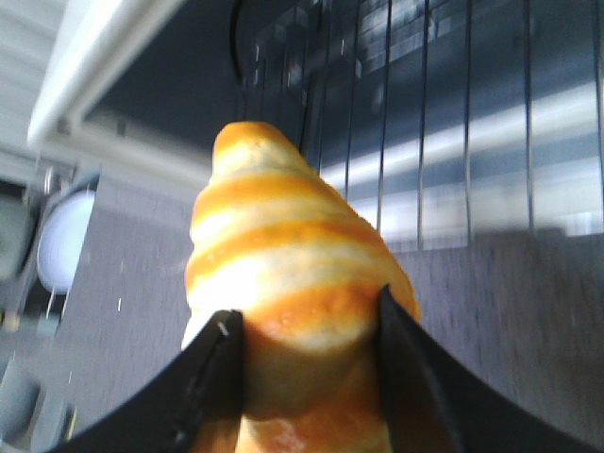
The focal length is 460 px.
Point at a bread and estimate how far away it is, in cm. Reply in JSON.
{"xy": [286, 255], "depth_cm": 10.8}
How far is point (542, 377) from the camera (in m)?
0.21
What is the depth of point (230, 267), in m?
0.11
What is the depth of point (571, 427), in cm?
19.7
